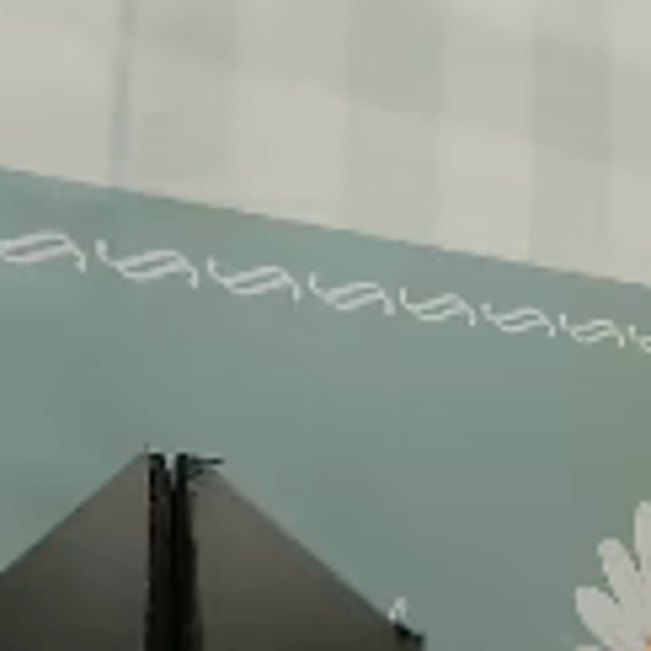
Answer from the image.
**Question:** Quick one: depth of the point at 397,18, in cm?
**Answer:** around 40.0 cm

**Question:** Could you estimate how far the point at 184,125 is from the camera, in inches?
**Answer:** around 13.8 in

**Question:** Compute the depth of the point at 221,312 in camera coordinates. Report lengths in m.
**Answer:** around 0.355 m

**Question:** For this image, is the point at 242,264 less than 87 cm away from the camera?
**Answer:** yes

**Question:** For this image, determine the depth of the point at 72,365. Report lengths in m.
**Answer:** around 0.326 m

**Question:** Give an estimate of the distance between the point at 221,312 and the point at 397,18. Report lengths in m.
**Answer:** around 0.114 m

